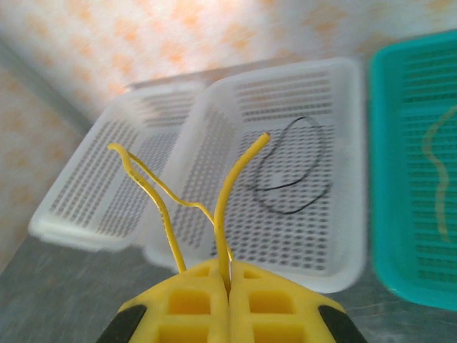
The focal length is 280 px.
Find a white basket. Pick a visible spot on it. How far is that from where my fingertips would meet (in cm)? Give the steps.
Where the fingertips would meet: at (232, 274), depth ≈ 9.3 cm
White basket: at (313, 246), depth ≈ 37.7 cm
Ahead = object depth - fingertip depth = 37.7 - 9.3 = 28.4 cm
Right of the fingertips ≈ 11.0 cm
Down from the fingertips ≈ 7.0 cm
Total distance = √(ahead² + right² + down²) = √(28.4² + 11.0² + 7.0²) = 31.2 cm
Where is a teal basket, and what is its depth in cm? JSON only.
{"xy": [413, 71], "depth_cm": 40.7}
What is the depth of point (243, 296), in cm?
6.7
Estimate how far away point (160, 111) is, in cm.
63.9
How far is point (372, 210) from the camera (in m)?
0.281
